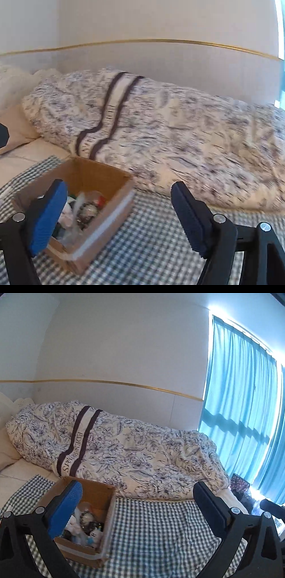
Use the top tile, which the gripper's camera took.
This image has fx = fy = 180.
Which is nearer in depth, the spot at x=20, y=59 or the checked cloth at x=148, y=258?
the checked cloth at x=148, y=258
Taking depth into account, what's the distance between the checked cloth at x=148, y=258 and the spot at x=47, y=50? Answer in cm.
approximately 189.5 cm
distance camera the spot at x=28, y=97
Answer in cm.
approximately 91.0 cm
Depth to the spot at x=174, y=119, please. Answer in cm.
approximately 83.5 cm
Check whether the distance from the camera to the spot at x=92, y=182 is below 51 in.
yes
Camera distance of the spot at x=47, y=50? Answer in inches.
approximately 56.1 in
